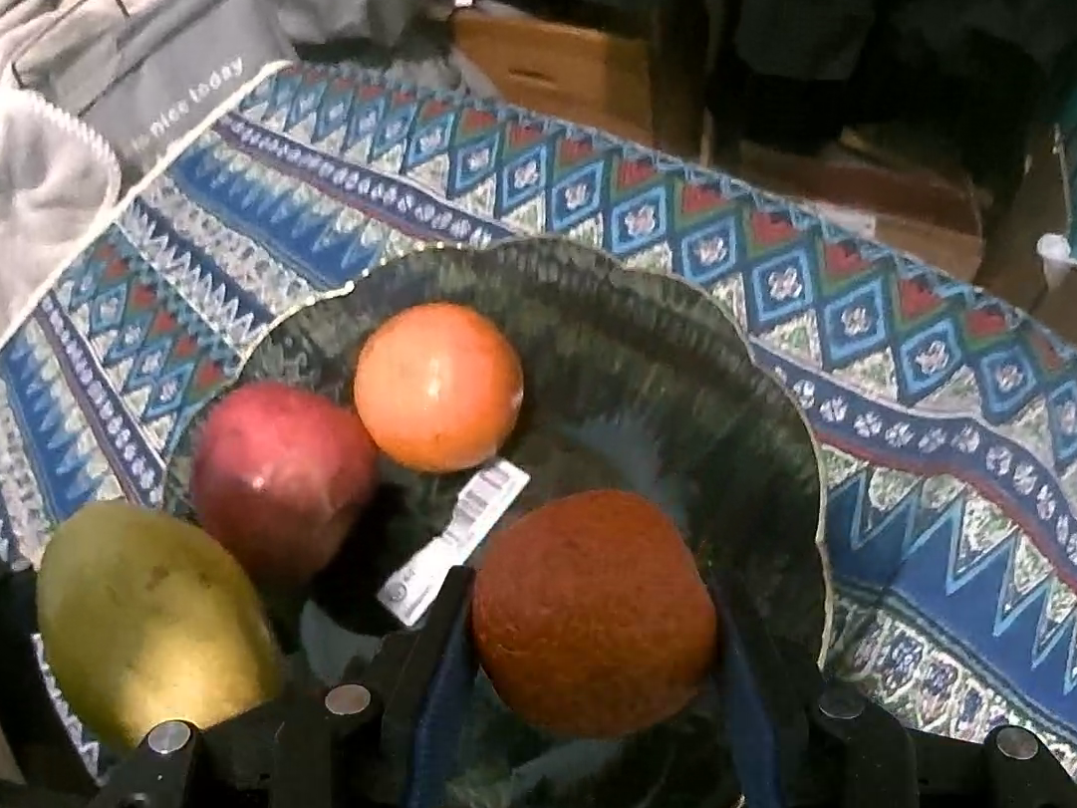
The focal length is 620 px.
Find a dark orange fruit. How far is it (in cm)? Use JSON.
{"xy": [596, 616], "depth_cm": 9.2}
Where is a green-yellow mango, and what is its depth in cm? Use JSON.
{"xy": [152, 626], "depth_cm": 10.4}
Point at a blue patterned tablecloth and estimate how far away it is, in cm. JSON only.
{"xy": [1019, 546], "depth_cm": 17.0}
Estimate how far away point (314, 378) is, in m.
0.233
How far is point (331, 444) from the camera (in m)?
0.192
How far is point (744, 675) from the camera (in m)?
0.086
